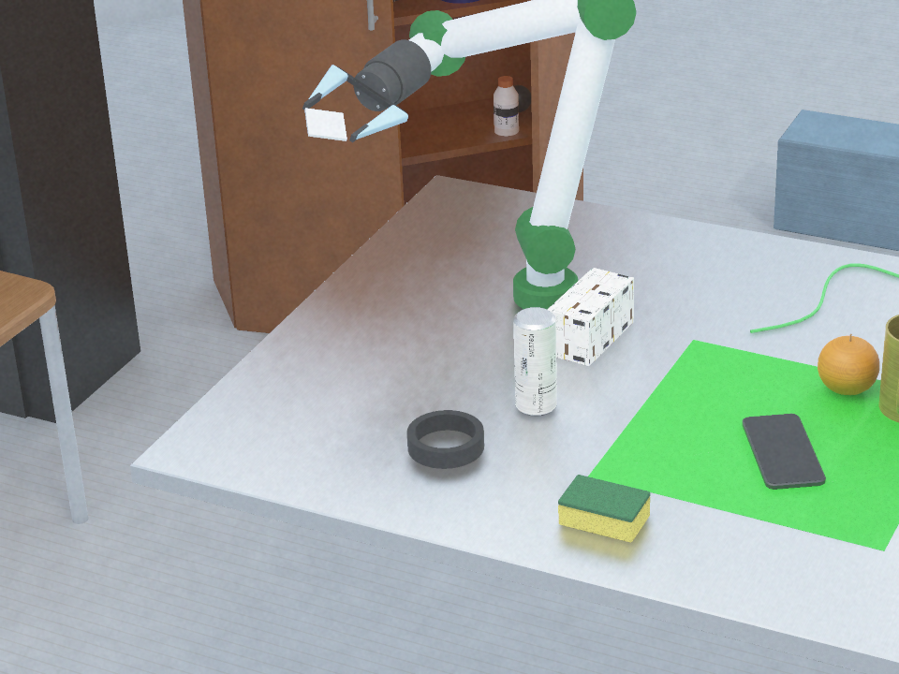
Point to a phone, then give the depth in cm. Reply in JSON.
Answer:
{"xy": [783, 451], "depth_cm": 245.4}

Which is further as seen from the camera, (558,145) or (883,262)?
(883,262)

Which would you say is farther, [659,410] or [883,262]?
[883,262]

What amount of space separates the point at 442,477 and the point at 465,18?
681mm

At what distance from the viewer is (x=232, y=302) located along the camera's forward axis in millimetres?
4034

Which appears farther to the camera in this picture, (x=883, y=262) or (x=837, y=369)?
(x=883, y=262)

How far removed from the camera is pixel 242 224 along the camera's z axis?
3.920 meters

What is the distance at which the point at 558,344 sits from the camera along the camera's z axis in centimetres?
266.6

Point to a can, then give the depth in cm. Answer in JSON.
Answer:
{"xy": [535, 361], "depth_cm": 251.3}

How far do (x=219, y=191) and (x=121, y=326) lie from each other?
1.064ft

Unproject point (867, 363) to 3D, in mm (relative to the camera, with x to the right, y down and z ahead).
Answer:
(527, 34, 2532)

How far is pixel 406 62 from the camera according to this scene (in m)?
2.707

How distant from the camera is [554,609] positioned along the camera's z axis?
3.247 metres

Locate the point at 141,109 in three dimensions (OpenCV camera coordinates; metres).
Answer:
(-0.768, -0.569, 5.018)

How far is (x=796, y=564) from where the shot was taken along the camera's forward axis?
2.274 metres

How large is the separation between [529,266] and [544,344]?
29.1 cm

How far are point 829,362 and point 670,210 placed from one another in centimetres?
192.3

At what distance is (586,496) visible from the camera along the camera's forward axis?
2343 mm

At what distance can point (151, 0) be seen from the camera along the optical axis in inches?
217.06
